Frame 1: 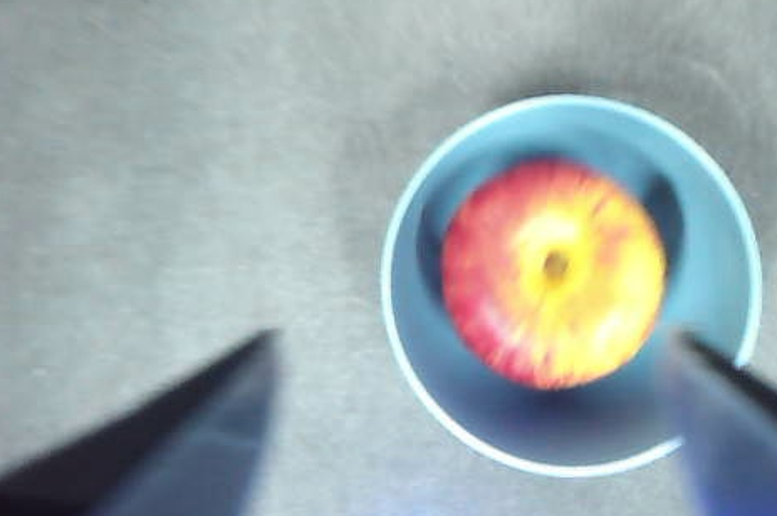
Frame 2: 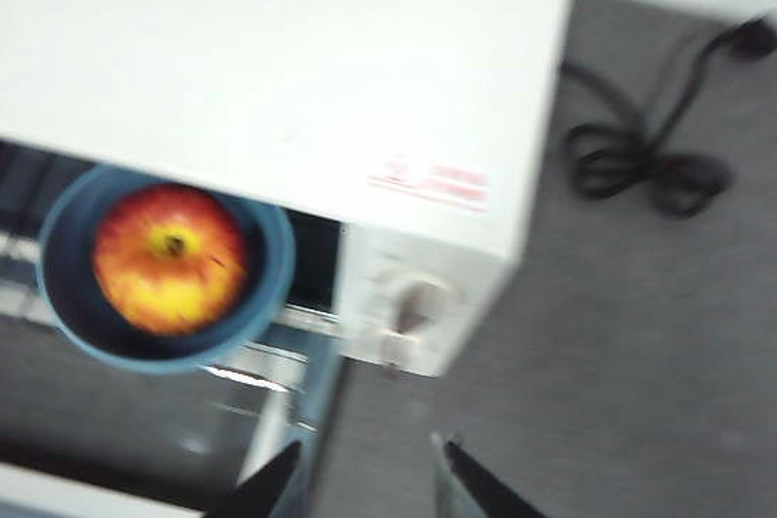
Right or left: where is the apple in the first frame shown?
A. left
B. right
B
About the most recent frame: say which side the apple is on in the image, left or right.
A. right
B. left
B
